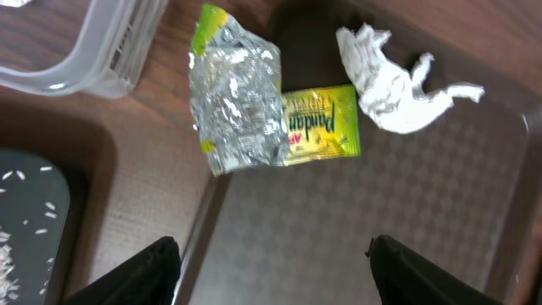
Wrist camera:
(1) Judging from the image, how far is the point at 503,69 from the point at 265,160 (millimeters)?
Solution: I'd say 259 millimetres.
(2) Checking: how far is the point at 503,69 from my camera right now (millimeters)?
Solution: Roughly 268 millimetres.
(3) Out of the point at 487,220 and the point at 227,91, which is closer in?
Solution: The point at 227,91 is nearer the lens.
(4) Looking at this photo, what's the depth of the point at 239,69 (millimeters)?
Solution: It's 160 millimetres away.
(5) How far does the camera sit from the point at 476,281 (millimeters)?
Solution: Looks like 271 millimetres.
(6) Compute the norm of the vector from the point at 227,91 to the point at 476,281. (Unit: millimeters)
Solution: I'd say 302 millimetres.
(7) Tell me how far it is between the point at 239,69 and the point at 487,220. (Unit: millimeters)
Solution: My estimate is 283 millimetres.
